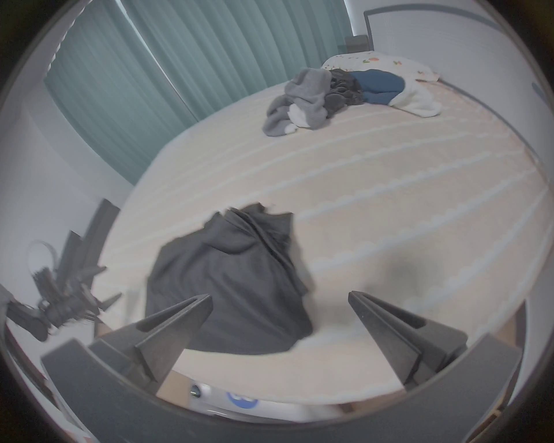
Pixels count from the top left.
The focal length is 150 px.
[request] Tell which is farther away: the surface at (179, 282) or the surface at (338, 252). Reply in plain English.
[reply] Of the two, the surface at (179, 282) and the surface at (338, 252), the farther is the surface at (179, 282).
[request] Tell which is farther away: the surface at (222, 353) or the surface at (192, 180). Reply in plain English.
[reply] Of the two, the surface at (222, 353) and the surface at (192, 180), the farther is the surface at (192, 180).
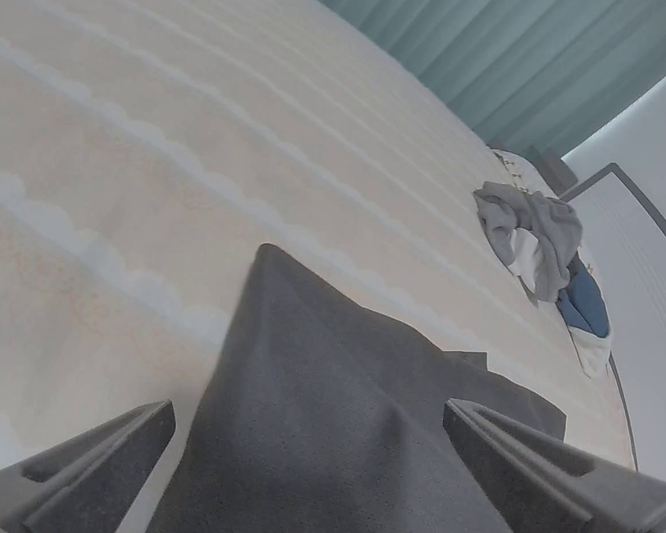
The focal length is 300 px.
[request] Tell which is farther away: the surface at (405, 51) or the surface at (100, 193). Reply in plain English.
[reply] Of the two, the surface at (405, 51) and the surface at (100, 193), the farther is the surface at (405, 51).
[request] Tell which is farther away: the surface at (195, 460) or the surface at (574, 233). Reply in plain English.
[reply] Of the two, the surface at (195, 460) and the surface at (574, 233), the farther is the surface at (574, 233).
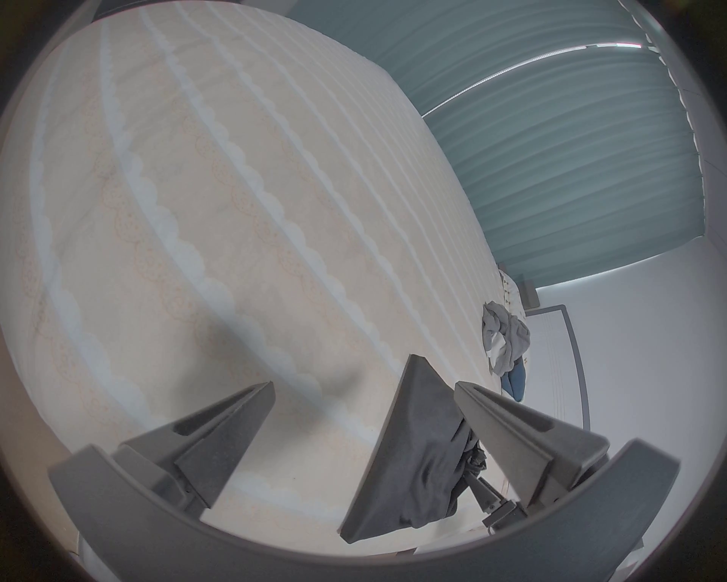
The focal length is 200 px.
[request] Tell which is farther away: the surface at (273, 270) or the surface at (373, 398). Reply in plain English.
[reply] Of the two, the surface at (273, 270) and the surface at (373, 398), the farther is the surface at (373, 398).
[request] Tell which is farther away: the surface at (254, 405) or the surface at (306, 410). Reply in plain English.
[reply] Of the two, the surface at (254, 405) and the surface at (306, 410), the farther is the surface at (306, 410).
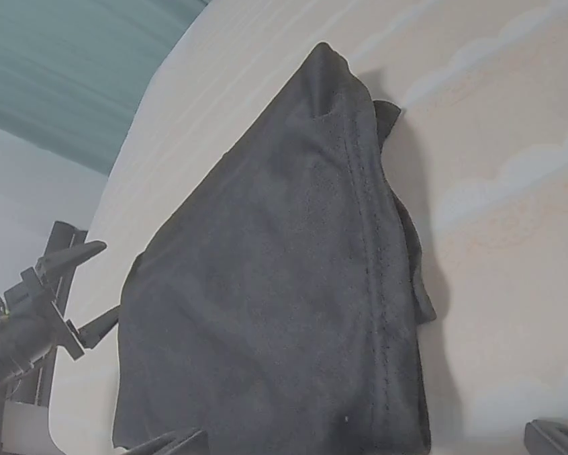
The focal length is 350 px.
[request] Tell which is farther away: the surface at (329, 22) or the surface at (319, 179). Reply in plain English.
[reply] Of the two, the surface at (329, 22) and the surface at (319, 179), the farther is the surface at (329, 22).
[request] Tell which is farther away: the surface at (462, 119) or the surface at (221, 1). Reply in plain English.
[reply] Of the two, the surface at (462, 119) and the surface at (221, 1), the farther is the surface at (221, 1).
